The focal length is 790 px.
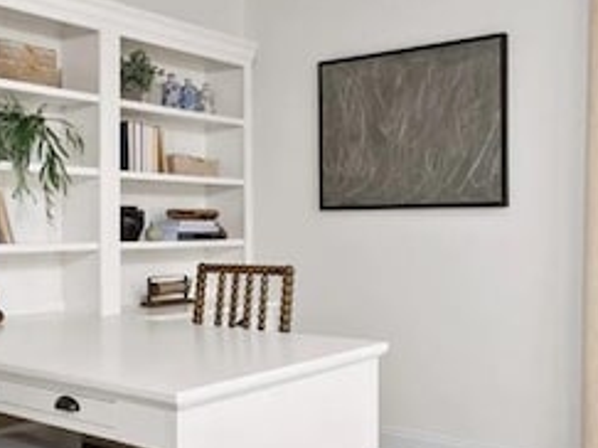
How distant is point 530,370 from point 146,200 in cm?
204

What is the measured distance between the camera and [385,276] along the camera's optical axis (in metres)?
3.97

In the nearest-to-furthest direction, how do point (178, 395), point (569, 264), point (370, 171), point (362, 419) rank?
point (178, 395) < point (362, 419) < point (569, 264) < point (370, 171)

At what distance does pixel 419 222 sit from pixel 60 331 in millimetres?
1836

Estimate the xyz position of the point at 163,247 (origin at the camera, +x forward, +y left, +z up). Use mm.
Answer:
(3770, 640, -113)

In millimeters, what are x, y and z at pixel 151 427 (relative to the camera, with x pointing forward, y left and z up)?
(1766, 328, -455)

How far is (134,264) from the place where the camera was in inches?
154

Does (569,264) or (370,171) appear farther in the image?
(370,171)

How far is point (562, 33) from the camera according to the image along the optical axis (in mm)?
3408

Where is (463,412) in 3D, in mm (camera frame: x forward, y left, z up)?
(3690, -783, -891)

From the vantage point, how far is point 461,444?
369cm

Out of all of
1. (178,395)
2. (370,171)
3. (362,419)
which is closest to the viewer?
(178,395)

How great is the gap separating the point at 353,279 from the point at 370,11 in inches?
54.3

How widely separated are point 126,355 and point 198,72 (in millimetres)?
2495

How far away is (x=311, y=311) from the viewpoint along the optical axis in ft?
14.0

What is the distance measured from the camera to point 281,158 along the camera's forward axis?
4.38m

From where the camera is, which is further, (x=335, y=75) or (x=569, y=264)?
(x=335, y=75)

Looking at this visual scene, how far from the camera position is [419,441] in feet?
12.6

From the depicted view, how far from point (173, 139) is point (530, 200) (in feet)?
6.11

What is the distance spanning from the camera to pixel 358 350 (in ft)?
7.35

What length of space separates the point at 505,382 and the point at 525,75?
4.58 feet

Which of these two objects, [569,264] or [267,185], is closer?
[569,264]

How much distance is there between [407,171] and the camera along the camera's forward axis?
386cm
